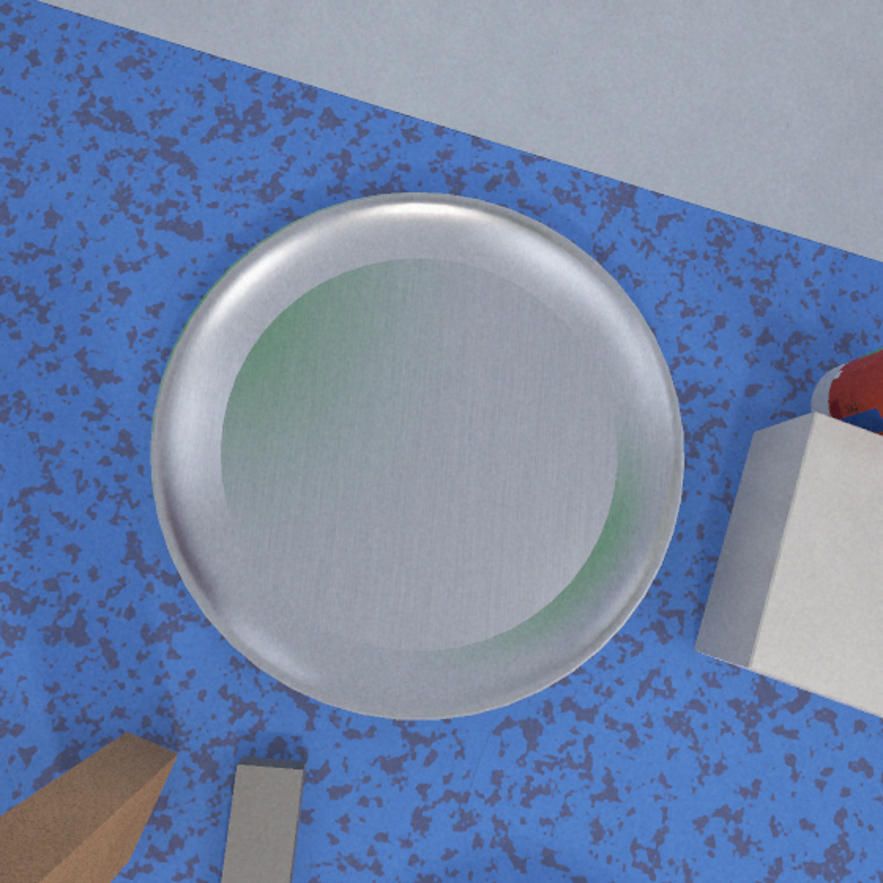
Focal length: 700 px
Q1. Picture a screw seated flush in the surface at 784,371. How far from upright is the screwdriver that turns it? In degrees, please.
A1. 0

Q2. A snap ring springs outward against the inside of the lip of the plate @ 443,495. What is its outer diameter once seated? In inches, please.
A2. 10

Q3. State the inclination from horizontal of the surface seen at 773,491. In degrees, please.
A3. 90

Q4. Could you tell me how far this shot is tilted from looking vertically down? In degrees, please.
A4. 10

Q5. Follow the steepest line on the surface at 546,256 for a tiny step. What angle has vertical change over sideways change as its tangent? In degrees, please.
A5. 32

